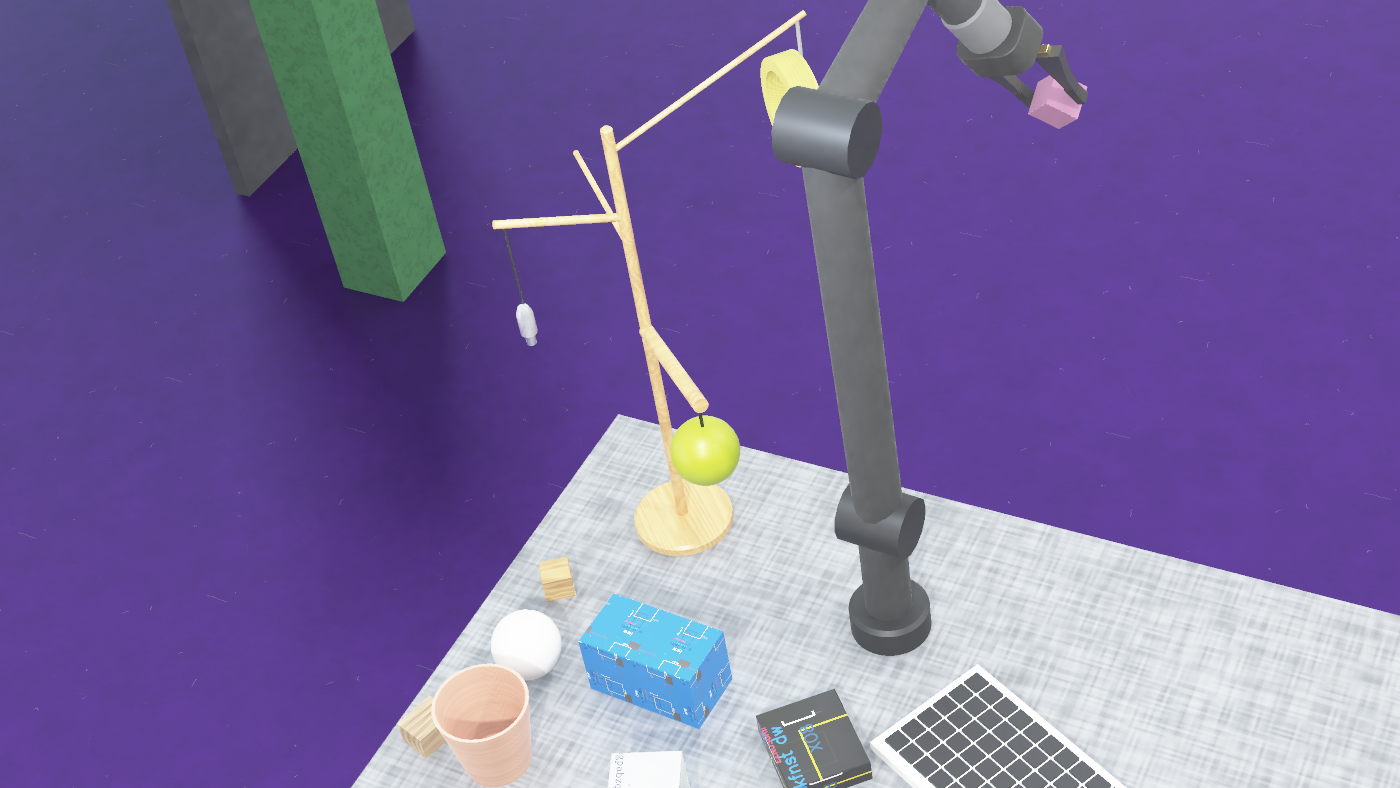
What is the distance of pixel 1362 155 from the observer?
3.48m

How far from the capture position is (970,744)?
176.3cm

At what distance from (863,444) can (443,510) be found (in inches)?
61.12

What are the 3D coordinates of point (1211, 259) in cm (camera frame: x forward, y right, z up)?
(333.0, 85.2, 22.4)

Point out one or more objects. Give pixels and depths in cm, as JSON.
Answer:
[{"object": "cube", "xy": [557, 579], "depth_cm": 195.2}, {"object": "ball", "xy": [526, 643], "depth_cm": 185.7}]

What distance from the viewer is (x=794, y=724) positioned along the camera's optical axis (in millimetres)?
1789

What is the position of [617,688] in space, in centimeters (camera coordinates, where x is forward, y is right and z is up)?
(185.7, -7.7, -27.4)

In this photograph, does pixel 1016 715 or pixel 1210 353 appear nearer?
pixel 1016 715

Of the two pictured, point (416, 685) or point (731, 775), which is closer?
point (731, 775)

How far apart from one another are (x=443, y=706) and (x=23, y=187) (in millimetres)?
2521

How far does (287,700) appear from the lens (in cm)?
289.5

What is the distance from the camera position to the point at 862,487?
1.73 metres

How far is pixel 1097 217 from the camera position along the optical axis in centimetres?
344.9

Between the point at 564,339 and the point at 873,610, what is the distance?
1626 mm

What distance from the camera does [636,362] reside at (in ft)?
10.93

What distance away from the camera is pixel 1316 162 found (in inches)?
136.99

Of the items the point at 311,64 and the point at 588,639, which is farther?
the point at 311,64

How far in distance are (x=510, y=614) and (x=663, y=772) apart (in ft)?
0.85
